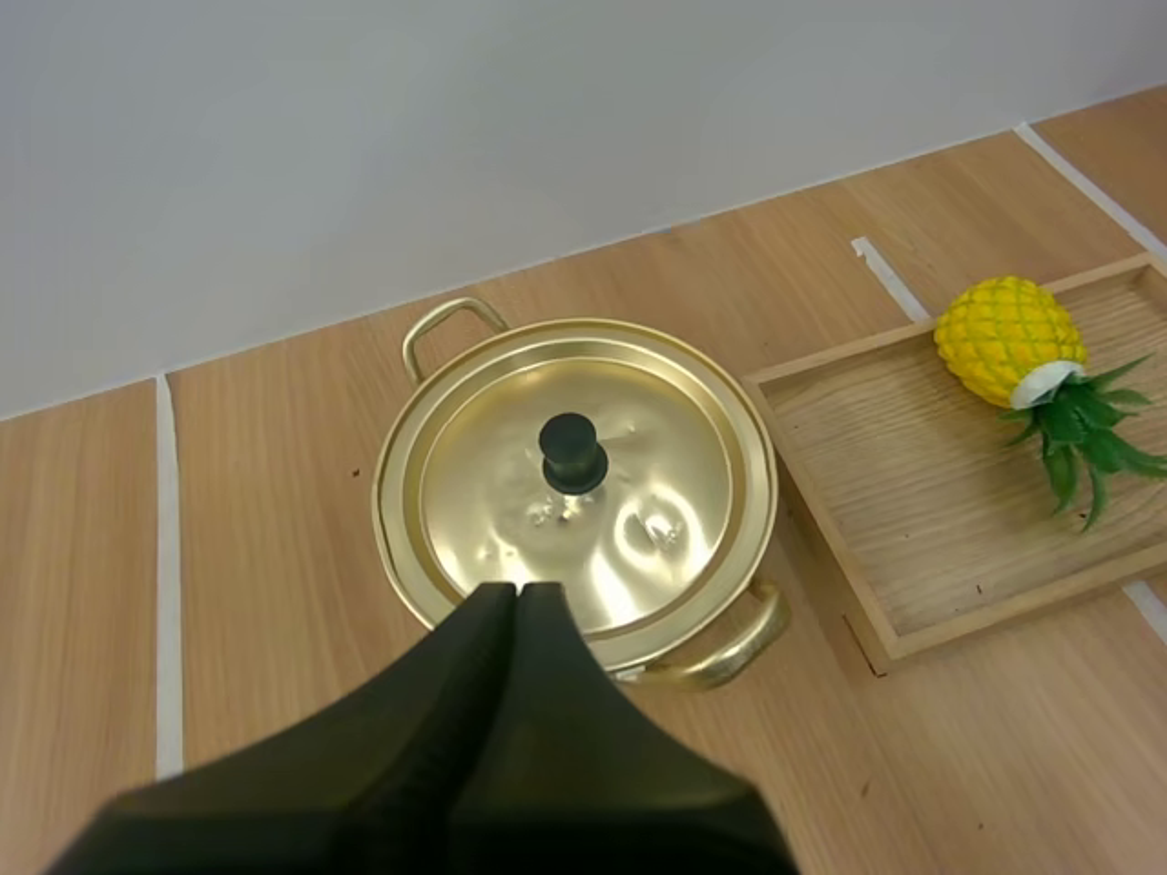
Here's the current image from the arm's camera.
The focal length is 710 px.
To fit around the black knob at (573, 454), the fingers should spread 2.3 centimeters.
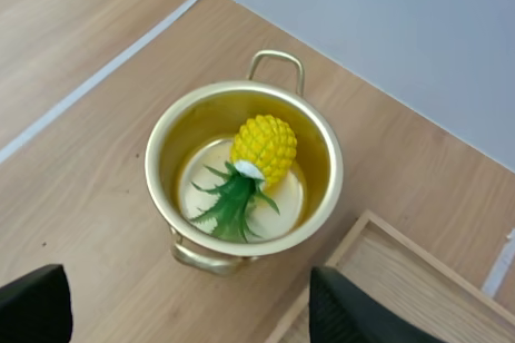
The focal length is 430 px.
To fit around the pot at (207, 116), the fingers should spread 16.5 centimeters.
